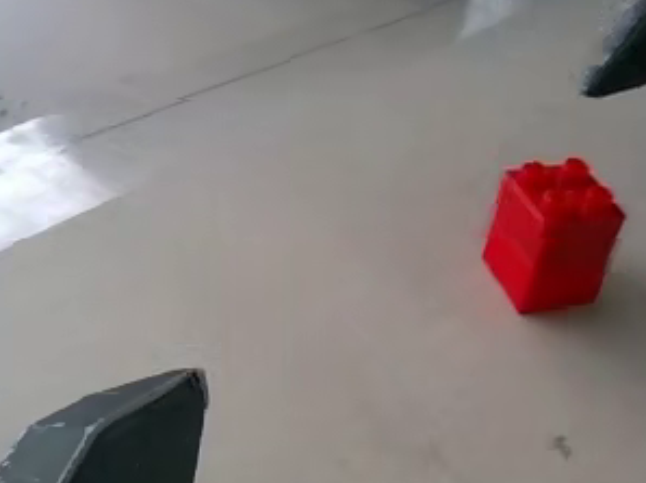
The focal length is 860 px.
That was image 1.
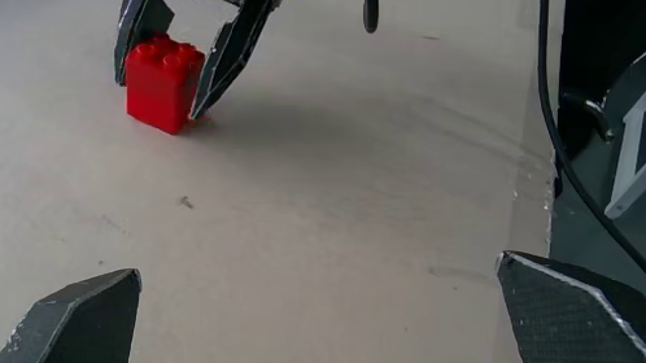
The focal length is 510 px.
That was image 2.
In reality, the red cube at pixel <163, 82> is 1.4 inches wide.
